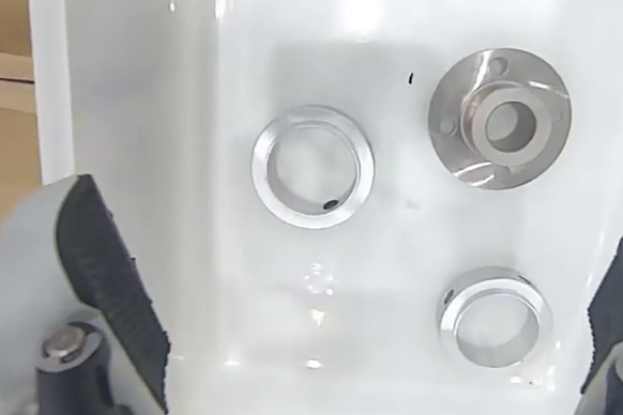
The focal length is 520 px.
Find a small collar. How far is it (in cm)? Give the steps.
Position in the image: (494, 316)
Opposite edges: (455, 282), (531, 351)
Size in pixels = √((531 - 455)² + (351 - 282)²) = 103 px
True size ≈ 4.8 cm
Distance from the camera = focal length · true size / size in pixels = 520 · 4.8 / 103 = 24.2 cm
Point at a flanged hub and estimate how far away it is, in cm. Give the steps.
Position in the image: (499, 135)
Opposite edges: (492, 189), (506, 48)
Size in pixels = √((506 - 492)² + (189 - 48)²) = 142 px
True size ≈ 5.6 cm
Distance from the camera = focal length · true size / size in pixels = 520 · 5.6 / 142 = 20.5 cm
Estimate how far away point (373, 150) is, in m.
0.217
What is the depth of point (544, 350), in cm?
22.6
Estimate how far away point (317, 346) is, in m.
0.243
